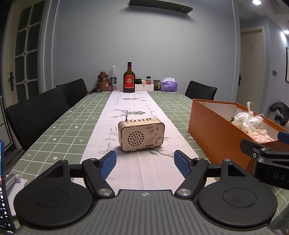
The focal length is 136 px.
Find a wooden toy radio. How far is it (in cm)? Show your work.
Position in the image: (139, 135)
Edge pixels: (118, 135), (164, 132)
Apparent size = √((164 − 118)² + (135 − 132)²) = 46 px
True size ≈ 11.9 cm
Depth = focal length × true size ÷ apparent size = 136 × 11.9 ÷ 46 = 35.2 cm
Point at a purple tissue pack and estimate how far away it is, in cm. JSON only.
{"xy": [169, 84], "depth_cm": 119.7}
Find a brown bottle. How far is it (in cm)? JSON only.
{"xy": [129, 78], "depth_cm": 104.3}
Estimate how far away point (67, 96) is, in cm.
69.0
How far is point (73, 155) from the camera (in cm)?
30.1
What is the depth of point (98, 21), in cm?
95.2
